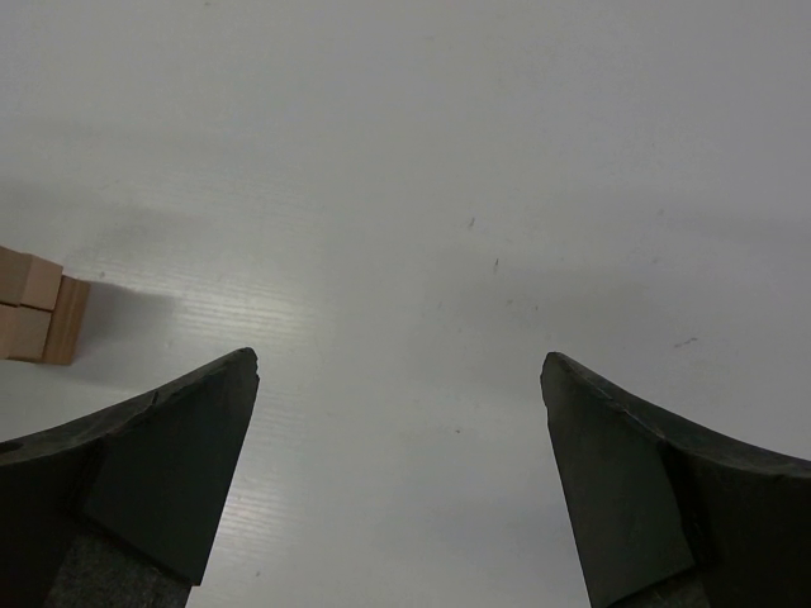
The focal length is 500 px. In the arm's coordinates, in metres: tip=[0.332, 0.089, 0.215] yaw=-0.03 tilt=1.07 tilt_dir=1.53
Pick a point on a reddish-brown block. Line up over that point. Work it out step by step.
Reddish-brown block: at (74, 291)
Spot straight below the gripper: (405, 383)
Offset right in the image ≈ -0.227 m
Offset up in the image ≈ 0.059 m
Image right, in the arm's axes = (cos(yaw), sin(yaw)) = (cos(-0.03), sin(-0.03)) = (1.000, -0.030)
Image up, in the arm's axes = (-sin(yaw), cos(yaw)) = (0.030, 1.000)
Move = offset right × image right + offset up × image up = -0.227 × (1.000, -0.030) + 0.059 × (0.030, 1.000) = (-0.225, 0.066) m
Goal = tip + move = (0.332, 0.089) + (-0.225, 0.066) = (0.107, 0.155) m
Distance to move = √((-0.225)² + 0.066²) = 0.234 m
Lined up to begin with (within 0.02 m)? 0.234 ≥ 0.02, so no
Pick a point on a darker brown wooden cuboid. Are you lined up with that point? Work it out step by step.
Darker brown wooden cuboid: at (43, 303)
Spot straight below the gripper: (405, 383)
Offset right in the image ≈ -0.227 m
Offset up in the image ≈ 0.046 m
Image right, in the arm's axes = (cos(yaw), sin(yaw)) = (cos(-0.03), sin(-0.03)) = (1.000, -0.030)
Image up, in the arm's axes = (-sin(yaw), cos(yaw)) = (0.030, 1.000)
Move = offset right × image right + offset up × image up = -0.227 × (1.000, -0.030) + 0.046 × (0.030, 1.000) = (-0.226, 0.053) m
Goal = tip + move = (0.332, 0.089) + (-0.226, 0.053) = (0.106, 0.142) m
Distance to move = √((-0.226)² + 0.053²) = 0.232 m
Lined up (within 0.02 m)? 0.232 ≥ 0.02, so no
